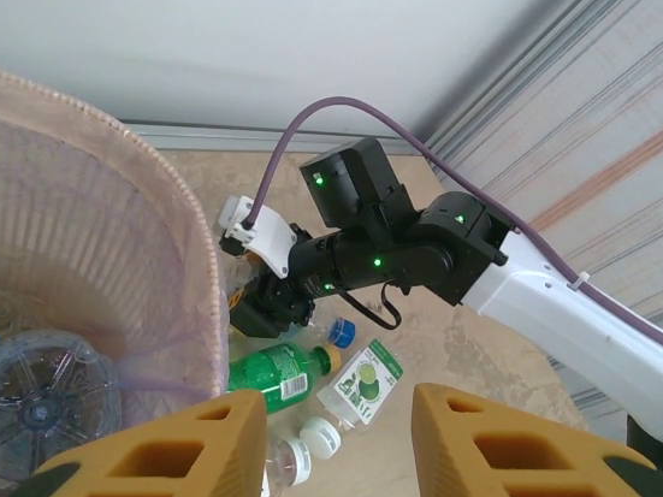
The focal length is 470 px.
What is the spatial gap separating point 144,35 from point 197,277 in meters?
0.482

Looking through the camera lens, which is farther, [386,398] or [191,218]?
[386,398]

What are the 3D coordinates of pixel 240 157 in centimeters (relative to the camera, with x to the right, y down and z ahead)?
(-12.9, -12.9, 65.8)

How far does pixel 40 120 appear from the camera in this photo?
0.608 ft

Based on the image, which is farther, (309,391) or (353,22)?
(353,22)

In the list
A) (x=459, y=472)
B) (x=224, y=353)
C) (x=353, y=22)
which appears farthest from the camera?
(x=353, y=22)

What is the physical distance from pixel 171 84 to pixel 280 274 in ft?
1.162

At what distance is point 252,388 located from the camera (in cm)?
43.2

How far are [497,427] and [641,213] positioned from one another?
804 millimetres

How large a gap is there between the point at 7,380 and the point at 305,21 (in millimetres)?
582

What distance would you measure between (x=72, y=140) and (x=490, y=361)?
66.1 centimetres

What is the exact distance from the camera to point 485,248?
0.337 meters

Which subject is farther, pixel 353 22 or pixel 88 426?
pixel 353 22

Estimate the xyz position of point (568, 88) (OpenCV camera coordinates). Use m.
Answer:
(0.402, -0.271, 0.782)

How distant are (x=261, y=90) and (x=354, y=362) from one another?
43.1 centimetres

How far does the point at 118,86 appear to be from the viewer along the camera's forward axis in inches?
23.29

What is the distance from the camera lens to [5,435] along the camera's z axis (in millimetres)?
172

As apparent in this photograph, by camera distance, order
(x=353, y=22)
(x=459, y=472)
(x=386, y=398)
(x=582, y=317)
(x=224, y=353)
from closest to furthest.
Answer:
(x=459, y=472), (x=224, y=353), (x=582, y=317), (x=386, y=398), (x=353, y=22)

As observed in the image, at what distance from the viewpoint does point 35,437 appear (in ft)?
0.576

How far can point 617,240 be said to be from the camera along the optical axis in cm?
75.7

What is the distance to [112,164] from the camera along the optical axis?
0.198 metres

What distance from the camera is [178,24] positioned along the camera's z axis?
21.75 inches

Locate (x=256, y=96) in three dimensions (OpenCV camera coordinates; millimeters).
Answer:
(-115, -233, 715)
